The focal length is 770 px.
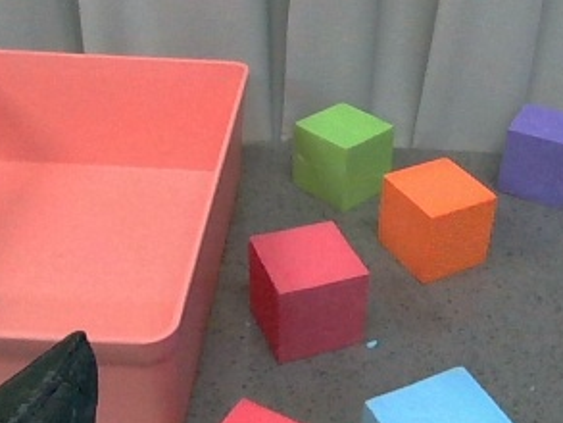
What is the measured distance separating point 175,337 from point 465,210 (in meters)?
0.251

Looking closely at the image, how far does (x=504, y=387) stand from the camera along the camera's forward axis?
468 mm

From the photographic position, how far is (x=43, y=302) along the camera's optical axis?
531 millimetres

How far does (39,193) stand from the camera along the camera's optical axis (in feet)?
2.112

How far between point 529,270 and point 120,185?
34.0cm

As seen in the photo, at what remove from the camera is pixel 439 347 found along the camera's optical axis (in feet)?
1.640

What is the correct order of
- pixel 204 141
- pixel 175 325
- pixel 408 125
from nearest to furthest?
1. pixel 175 325
2. pixel 204 141
3. pixel 408 125

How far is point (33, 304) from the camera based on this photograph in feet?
1.737

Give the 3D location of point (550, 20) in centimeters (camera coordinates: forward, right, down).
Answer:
(65.6, 23.6, -16.7)

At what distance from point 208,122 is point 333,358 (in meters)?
0.254

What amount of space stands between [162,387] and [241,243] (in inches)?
8.91

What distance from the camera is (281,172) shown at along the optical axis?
68.5cm

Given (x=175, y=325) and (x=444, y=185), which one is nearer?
(x=175, y=325)

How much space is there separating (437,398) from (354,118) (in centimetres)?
31.2

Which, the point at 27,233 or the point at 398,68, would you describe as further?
the point at 398,68

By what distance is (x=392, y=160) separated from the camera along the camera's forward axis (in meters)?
0.702

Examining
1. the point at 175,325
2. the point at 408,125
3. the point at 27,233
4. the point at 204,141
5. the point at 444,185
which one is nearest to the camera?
the point at 175,325

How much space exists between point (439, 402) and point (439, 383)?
0.045 feet

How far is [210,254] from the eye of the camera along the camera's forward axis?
478 millimetres

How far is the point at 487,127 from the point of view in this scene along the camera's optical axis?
705 mm

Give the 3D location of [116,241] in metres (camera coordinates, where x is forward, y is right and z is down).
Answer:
(0.590, -0.123, 0.023)

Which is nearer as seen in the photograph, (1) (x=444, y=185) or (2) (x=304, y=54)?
(1) (x=444, y=185)

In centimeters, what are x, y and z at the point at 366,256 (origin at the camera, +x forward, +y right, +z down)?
(58.2, 6.5, 3.5)
